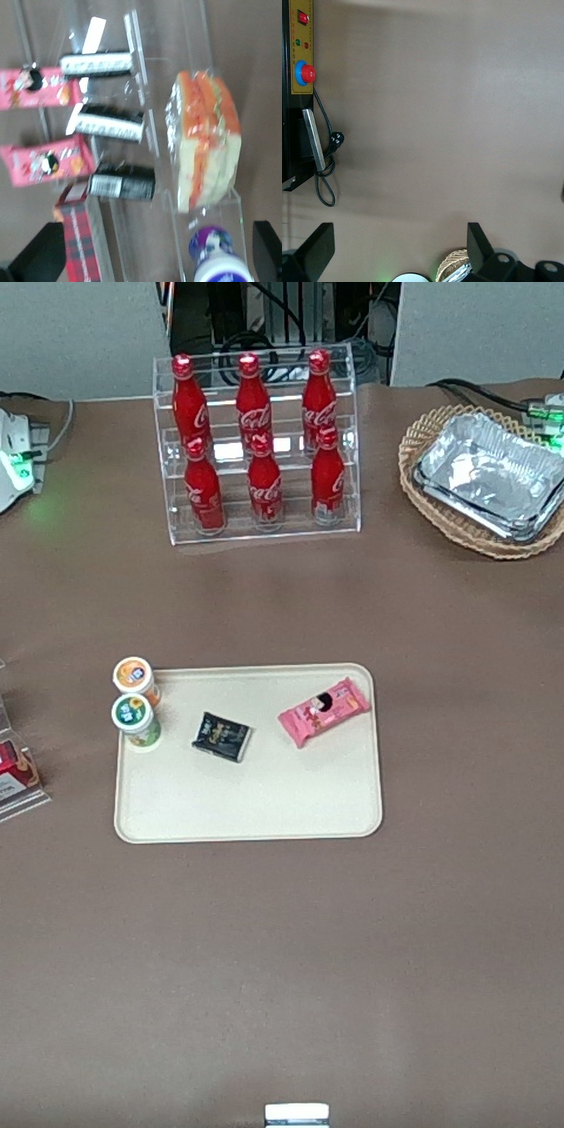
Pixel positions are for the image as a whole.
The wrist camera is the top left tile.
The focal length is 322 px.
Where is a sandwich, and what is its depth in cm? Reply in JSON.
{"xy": [206, 137], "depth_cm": 25.1}
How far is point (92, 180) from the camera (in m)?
0.355
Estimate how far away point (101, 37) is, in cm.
47.3
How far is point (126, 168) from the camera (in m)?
0.380
